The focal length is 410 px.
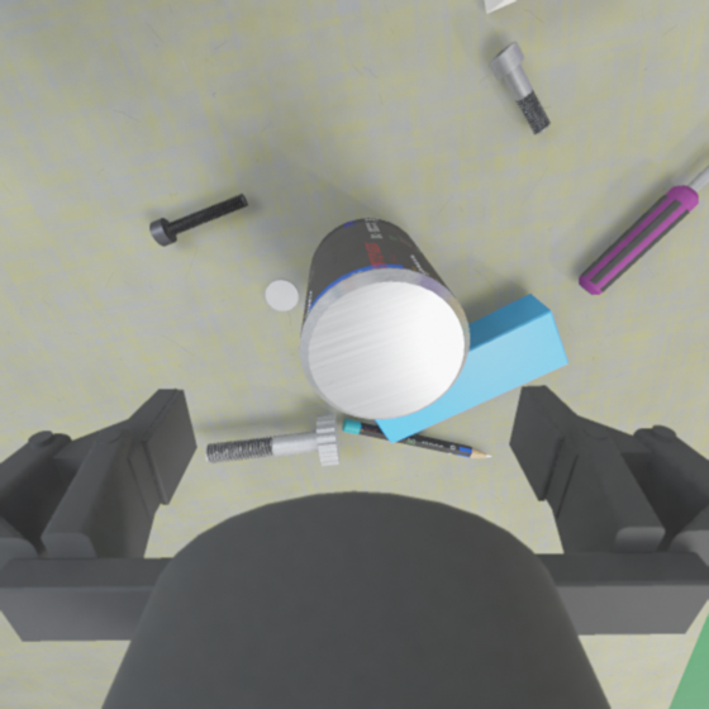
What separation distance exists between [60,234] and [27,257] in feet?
0.092

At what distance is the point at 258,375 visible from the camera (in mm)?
302

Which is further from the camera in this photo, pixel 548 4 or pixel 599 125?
pixel 599 125

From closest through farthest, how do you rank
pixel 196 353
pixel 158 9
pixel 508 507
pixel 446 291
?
pixel 446 291 → pixel 158 9 → pixel 196 353 → pixel 508 507

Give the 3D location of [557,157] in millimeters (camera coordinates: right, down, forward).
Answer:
(120, -116, 240)

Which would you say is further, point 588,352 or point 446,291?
point 588,352

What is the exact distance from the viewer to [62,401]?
304 mm

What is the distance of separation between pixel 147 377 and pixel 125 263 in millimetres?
86

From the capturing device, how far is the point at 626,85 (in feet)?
0.734

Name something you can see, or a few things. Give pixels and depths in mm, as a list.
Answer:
- can [379,323]: 165 mm
- screwdriver [642,234]: 248 mm
- block [493,362]: 270 mm
- coin [281,295]: 270 mm
- bolt [191,220]: 236 mm
- pencil [413,439]: 328 mm

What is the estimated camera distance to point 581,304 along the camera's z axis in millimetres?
288

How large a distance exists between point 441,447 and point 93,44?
33.4 centimetres

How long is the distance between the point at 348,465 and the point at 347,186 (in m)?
0.224

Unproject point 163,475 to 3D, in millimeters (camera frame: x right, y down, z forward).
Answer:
(-47, 30, 100)

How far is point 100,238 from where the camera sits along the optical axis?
9.78 inches

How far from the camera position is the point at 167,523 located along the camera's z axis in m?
0.375

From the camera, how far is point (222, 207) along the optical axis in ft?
0.765

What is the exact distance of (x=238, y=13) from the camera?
0.656 ft
